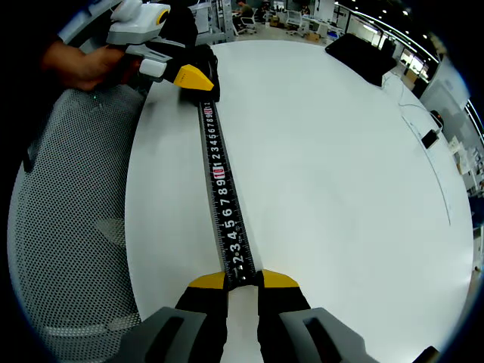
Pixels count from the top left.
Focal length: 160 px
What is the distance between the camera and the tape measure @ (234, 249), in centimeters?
11.3

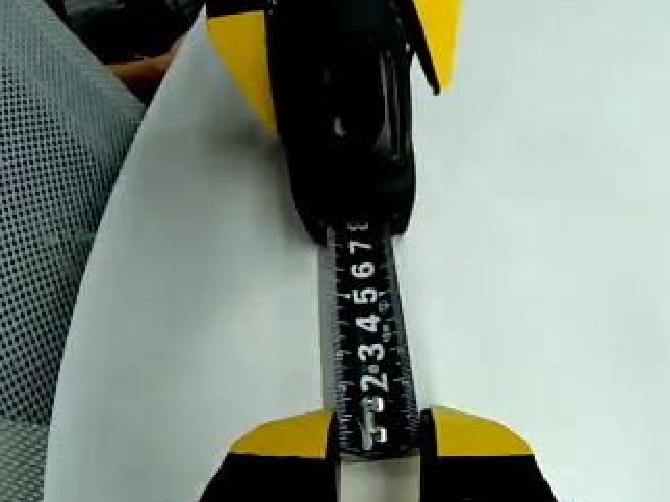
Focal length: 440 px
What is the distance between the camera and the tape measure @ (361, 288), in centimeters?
14.2

